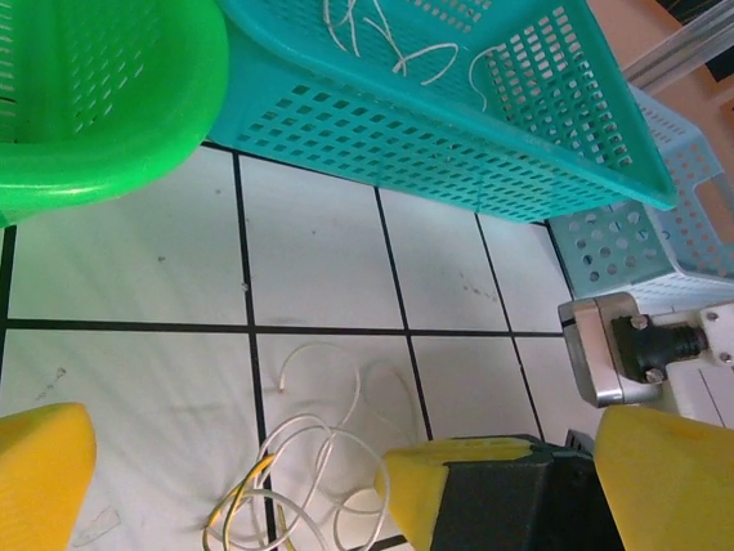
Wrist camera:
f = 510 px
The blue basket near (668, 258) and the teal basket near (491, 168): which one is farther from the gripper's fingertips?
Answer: the blue basket
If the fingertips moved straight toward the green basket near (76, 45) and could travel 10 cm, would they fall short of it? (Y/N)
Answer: Y
